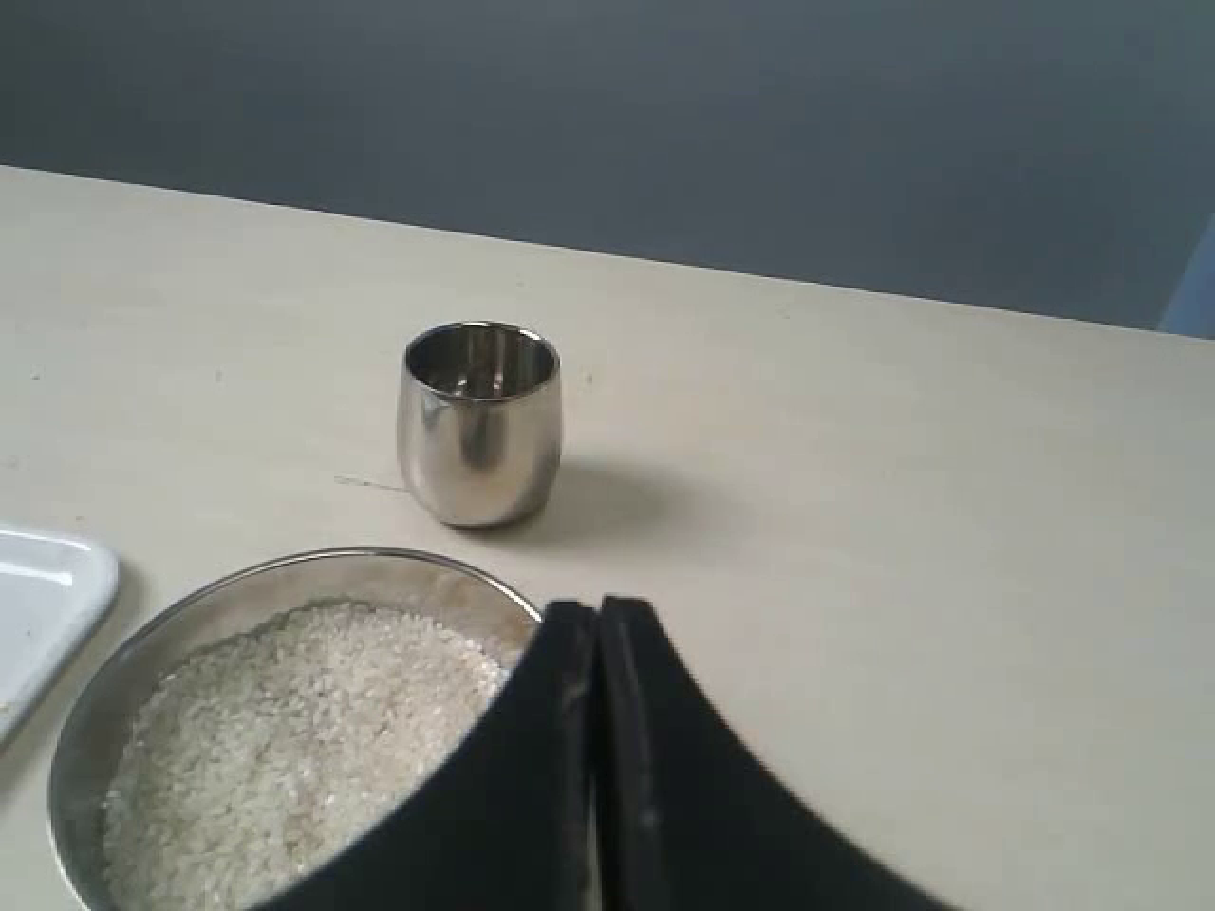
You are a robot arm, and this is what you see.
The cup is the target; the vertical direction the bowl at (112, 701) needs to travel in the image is up.
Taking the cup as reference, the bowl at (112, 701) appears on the left side in the photo.
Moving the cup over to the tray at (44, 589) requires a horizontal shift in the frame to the left.
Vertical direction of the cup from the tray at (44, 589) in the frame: up
